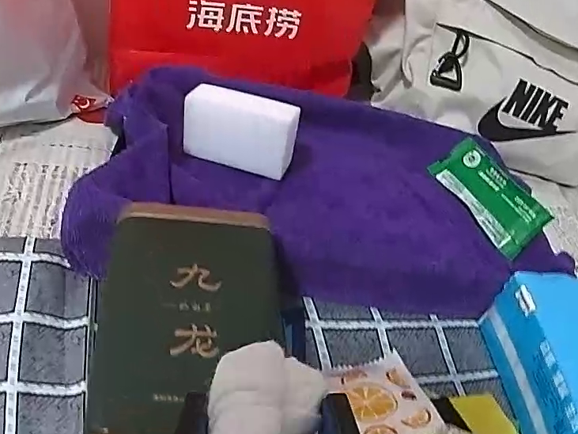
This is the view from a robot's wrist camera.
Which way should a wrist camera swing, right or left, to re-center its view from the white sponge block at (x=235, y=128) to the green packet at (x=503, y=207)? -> right
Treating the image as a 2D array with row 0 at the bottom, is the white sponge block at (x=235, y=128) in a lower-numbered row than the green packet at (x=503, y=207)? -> no
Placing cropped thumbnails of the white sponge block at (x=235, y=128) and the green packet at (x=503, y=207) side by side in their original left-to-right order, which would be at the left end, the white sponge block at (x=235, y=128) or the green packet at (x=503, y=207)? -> the white sponge block
